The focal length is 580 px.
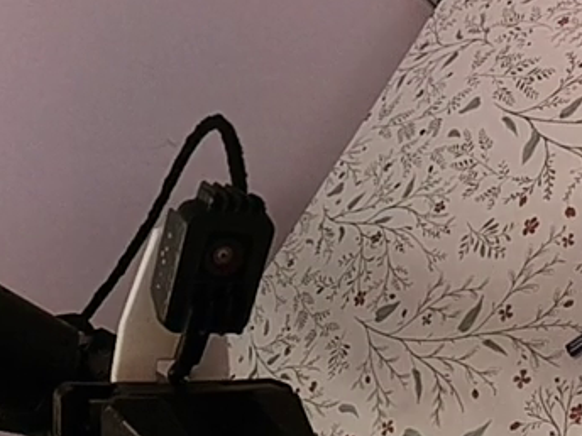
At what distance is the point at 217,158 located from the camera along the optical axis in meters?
0.798

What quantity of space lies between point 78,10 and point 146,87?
14.0 centimetres

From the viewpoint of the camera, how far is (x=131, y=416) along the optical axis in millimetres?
180

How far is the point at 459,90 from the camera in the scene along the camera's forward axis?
66.0 centimetres

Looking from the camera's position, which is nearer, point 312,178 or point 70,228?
point 70,228

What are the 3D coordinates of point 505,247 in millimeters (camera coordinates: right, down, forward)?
(183, 27, 473)

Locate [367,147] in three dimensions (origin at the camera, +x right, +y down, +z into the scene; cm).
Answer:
(10.3, -9.3, 76.5)

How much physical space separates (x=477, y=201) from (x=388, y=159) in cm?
19.3

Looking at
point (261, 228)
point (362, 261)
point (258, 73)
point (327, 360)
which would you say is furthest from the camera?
point (258, 73)

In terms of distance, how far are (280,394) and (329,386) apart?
36.1 centimetres

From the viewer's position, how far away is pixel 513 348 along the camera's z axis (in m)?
0.410

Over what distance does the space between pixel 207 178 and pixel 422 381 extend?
0.444 metres

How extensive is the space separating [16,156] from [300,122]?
405 mm

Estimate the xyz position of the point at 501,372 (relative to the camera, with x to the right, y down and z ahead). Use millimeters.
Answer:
(159, 119, 408)

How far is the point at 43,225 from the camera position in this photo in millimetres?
730

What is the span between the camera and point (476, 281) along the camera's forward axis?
0.481 m

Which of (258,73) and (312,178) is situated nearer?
(258,73)

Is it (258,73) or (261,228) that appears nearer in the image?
(261,228)

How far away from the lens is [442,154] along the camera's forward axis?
0.620 m

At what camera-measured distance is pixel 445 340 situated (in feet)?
1.553

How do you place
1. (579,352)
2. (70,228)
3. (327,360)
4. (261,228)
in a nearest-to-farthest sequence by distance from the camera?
(261,228) < (579,352) < (327,360) < (70,228)

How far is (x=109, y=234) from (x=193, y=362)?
1.912 feet

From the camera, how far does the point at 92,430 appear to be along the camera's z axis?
19.8 centimetres
